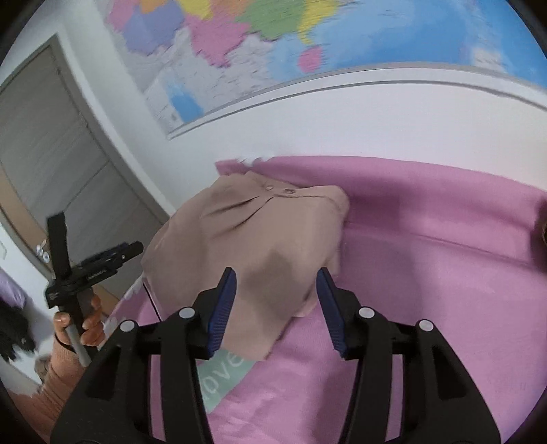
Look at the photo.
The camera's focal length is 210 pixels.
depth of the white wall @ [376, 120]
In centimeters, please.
About 18.6 centimeters
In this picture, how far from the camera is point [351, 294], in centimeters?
About 8.9 centimeters
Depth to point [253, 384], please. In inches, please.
About 5.9 inches
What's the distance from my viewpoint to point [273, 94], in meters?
About 0.236 meters
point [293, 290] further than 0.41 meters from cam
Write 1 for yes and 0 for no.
0
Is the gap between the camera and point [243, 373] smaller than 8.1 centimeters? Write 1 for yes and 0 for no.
0
